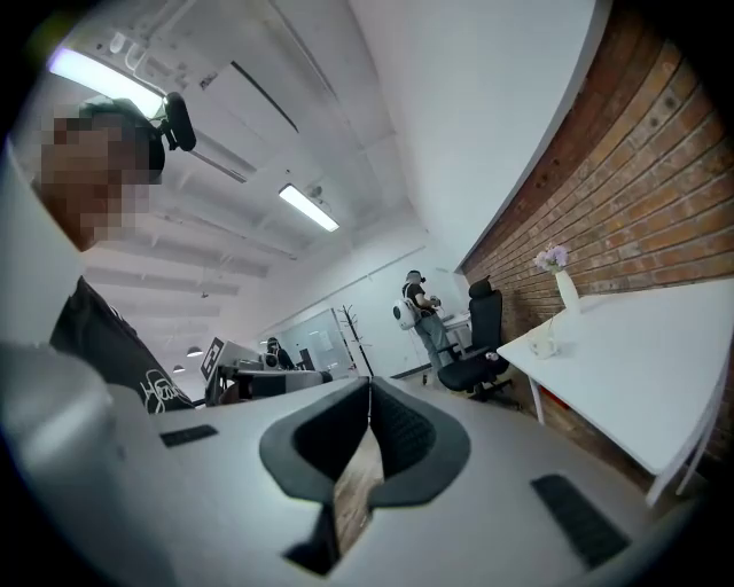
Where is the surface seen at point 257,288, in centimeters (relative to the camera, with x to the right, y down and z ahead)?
(-317.2, -14.1, 440.7)

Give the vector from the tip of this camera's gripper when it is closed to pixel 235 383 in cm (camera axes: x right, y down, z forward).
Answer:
(-14.7, 5.1, 5.0)

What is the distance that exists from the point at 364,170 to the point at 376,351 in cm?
314.4

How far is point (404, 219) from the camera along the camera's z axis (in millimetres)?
3331

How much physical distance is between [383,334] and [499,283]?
219.6 cm

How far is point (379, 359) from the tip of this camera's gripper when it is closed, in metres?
3.39

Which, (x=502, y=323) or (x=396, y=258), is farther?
(x=396, y=258)

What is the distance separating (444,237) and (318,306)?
2.89 metres

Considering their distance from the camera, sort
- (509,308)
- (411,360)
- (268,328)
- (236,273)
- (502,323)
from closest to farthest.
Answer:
(509,308) < (502,323) < (411,360) < (236,273) < (268,328)

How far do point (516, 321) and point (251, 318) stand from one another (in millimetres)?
5744

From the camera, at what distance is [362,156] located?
1.99 metres

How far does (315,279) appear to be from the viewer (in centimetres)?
384.0

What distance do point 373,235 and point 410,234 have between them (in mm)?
754

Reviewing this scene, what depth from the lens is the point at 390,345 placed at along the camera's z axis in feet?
10.53

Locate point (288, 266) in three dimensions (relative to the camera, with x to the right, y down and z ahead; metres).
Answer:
(-2.050, -0.677, 4.115)

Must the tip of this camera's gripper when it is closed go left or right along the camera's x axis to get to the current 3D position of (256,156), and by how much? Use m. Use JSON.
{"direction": "left", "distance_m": 1.010}

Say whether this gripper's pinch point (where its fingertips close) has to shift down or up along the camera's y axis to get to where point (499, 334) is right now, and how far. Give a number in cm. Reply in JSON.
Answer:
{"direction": "down", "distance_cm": 27.7}

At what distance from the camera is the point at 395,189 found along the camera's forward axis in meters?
2.89

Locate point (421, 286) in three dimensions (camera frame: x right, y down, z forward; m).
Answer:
(0.963, -0.135, 3.141)

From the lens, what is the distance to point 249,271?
374.4cm

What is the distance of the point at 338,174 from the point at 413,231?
5.772ft

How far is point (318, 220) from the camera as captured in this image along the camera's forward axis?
2444 mm

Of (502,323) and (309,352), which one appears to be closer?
(502,323)

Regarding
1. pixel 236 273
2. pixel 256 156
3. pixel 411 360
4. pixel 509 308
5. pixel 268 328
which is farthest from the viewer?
pixel 268 328

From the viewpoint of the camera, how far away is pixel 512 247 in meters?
1.13

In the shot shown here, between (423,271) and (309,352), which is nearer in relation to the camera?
(423,271)

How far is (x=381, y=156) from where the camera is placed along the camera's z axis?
2070 mm
